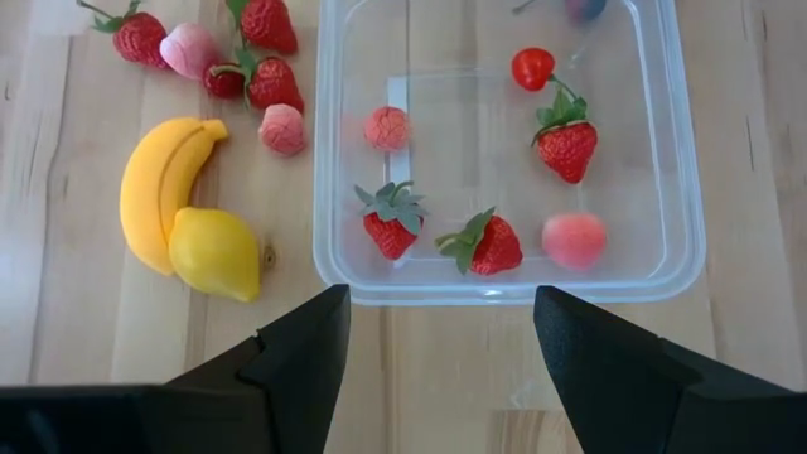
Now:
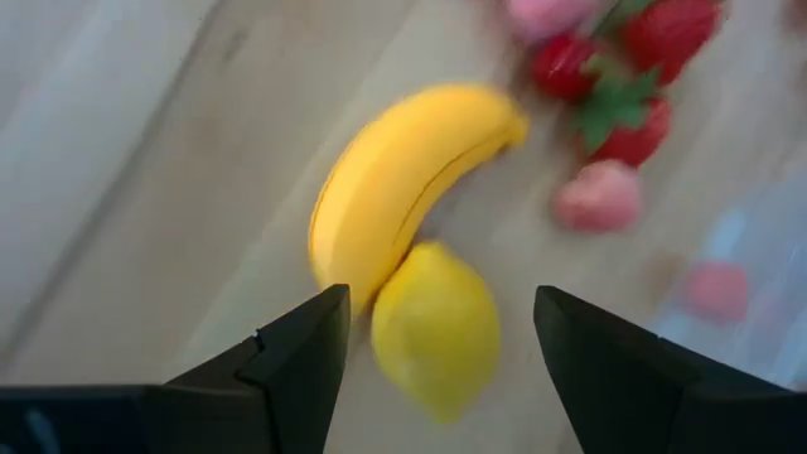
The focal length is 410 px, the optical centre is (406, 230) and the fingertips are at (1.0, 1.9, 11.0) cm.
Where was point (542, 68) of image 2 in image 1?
[208, 88]
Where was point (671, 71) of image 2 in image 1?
[286, 39]
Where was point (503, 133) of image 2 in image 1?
[198, 132]
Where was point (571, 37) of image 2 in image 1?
[214, 63]
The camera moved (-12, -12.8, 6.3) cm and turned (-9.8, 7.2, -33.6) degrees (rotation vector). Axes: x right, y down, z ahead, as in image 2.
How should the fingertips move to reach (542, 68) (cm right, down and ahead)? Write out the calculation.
Same point in image 1: (208, 88)
Lens distortion: small
Without the rotation = (208, 88) rotated by (9.8, -7.2, 33.6) degrees = (274, -125)
Disparity in x = 274 - 542 = -268 px
Pixels from centre = 274 - 406 = -132 px
Depth = (focal length × move right - pixels from centre × move ahead) / disparity = (410 × (-12) - (-132) × 6.3) / (-268) = (-4920 - (-831.6)) / (-268) = -4088.4 / (-268) = 15.3 cm
Right of the camera = (x - centre x) × depth / focal length = (542 - 406) × 15.3 / 410 = 5.1 cm
Down from the camera = (y - centre y) × depth / focal length = (68 - 230) × 15.3 / 410 = -6.0 cm
Offset = (right, down, depth) - fingertips = (5.1, -6.0, 15.3) - (1.0, 1.9, 11.0) = (4.1, -7.9, 4.3) cm
If I closed now, would that point be between the fingertips? no
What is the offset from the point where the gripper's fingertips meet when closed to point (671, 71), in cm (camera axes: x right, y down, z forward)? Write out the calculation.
Same point in image 1: (286, 39)
Lens distortion: small
Without the rotation = (286, 39) rotated by (9.8, -7.2, 33.6) degrees = (382, -116)
Disparity in x = 382 - 671 = -289 px
Pixels from centre = 382 - 406 = -24 px
Depth = (focal length × move right - pixels from centre × move ahead) / disparity = (410 × (-12) - (-24) × 6.3) / (-289) = (-4920 - (-151.2)) / (-289) = -4768.8 / (-289) = 16.5 cm
Right of the camera ≈ 10.8 cm
Down from the camera ≈ -6.5 cm
Offset = (right, down, depth) - fingertips = (10.8, -6.5, 16.5) - (1.0, 1.9, 11.0) = (9.8, -8.4, 5.5) cm
If I closed now, would that point be between the fingertips? no
